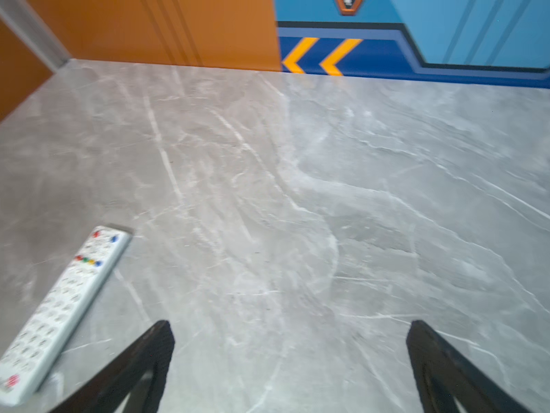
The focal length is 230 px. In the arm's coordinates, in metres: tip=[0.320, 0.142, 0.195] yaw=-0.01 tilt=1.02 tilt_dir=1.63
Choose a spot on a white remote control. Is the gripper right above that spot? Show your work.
White remote control: at (18, 374)
Where the gripper would land: (308, 343)
Error right in the image ≈ -0.304 m
Error up in the image ≈ -0.025 m
Image right, in the arm's axes = (cos(yaw), sin(yaw)) = (cos(-0.01), sin(-0.01)) = (1.000, -0.010)
Image up, in the arm's axes = (-sin(yaw), cos(yaw)) = (0.010, 1.000)
Move = error right · image right + error up · image up = -0.304 · (1.000, -0.010) + (-0.025) · (0.010, 1.000) = (-0.304, -0.022) m
Target = tip + move = (0.320, 0.142) + (-0.304, -0.022) = (0.016, 0.120) m
Distance to move = √((-0.304)² + (-0.022)²) = 0.305 m
Lined up (within 0.02 m)? 0.305 ≥ 0.02, so no
